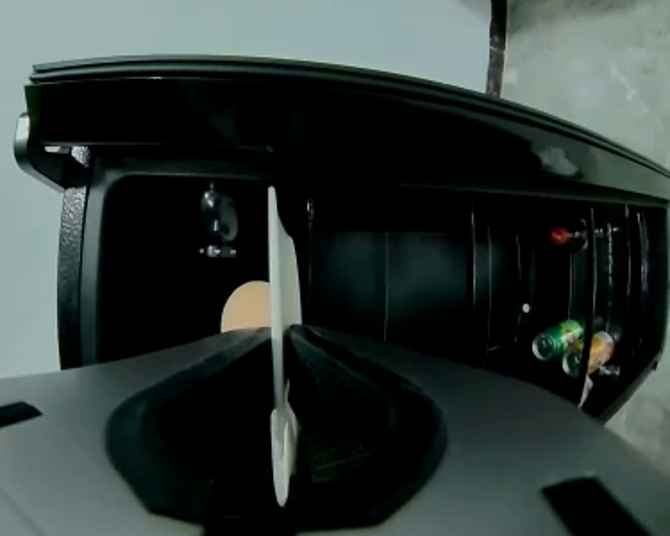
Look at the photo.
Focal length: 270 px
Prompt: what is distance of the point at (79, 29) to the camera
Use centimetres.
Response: The depth is 32.1 cm.

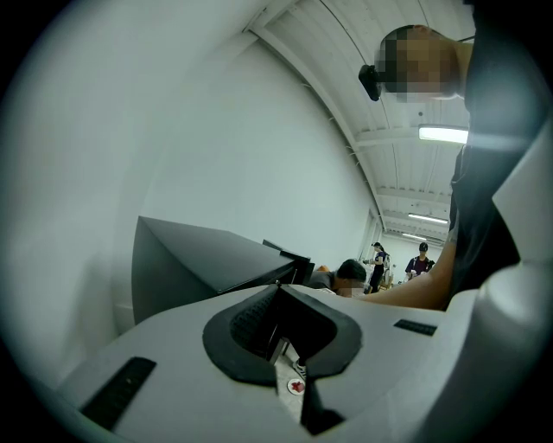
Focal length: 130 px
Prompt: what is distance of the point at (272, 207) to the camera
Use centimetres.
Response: The depth is 105.5 cm.

